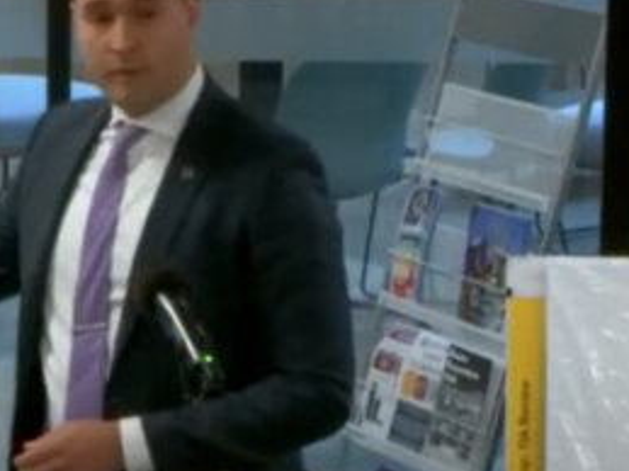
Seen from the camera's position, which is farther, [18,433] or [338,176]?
[338,176]

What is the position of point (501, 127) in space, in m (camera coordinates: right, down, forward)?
(0.39, -0.22, 6.98)

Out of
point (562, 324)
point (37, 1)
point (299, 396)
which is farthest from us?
point (37, 1)

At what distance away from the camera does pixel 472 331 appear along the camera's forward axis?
6942 mm

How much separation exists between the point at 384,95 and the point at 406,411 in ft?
2.50

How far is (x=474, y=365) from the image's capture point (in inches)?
272

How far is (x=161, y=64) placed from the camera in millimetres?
4477

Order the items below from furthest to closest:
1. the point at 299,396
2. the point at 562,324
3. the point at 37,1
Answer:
1. the point at 37,1
2. the point at 562,324
3. the point at 299,396

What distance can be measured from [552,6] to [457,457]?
1.02m

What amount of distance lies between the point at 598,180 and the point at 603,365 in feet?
5.03

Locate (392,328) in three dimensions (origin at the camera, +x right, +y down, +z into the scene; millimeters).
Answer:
(163, 197, 7104)

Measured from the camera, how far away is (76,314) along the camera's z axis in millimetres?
4526

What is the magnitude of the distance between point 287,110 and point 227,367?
298cm

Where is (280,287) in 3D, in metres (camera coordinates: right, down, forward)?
(-0.04, 0.07, 4.42)

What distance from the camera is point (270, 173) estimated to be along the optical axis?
4.46 metres

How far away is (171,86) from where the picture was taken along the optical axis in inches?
178

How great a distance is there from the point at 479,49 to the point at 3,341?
1.29 meters

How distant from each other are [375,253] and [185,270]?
307 centimetres

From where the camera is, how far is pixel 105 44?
4.45 metres

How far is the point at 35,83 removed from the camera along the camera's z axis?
7417 millimetres

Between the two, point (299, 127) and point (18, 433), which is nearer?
point (18, 433)

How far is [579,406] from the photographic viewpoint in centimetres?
578
